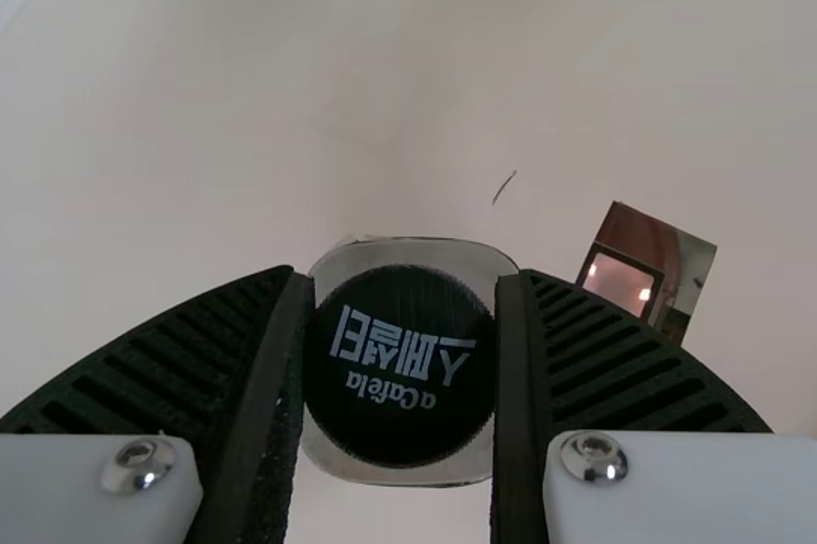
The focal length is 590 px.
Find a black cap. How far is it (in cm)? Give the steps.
Pixel: (401, 351)
Edges: (399, 265), (399, 466)
Size in pixels = 466 - 265 = 201 px
Actual size ≈ 3.8 cm
Distance = focal length · actual size / size in pixels = 590 · 3.8 / 201 = 11.2 cm
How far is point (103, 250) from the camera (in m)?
0.313
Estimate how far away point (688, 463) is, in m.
0.067
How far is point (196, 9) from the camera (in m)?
0.351
